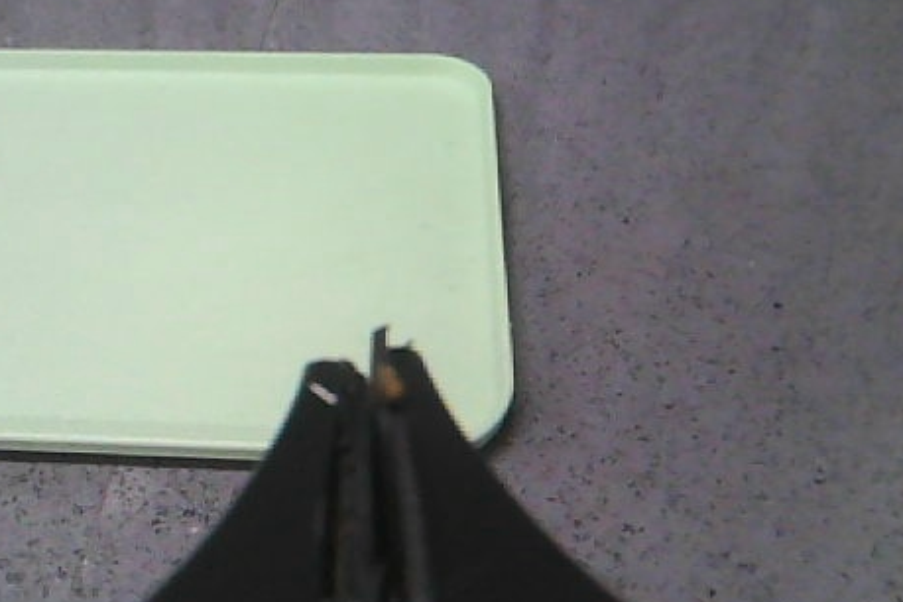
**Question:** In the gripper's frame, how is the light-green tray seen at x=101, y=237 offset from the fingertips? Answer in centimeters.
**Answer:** 11.1 cm to the left, 10.4 cm down and 28.2 cm forward.

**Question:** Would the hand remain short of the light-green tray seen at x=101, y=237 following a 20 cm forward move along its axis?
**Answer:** Yes.

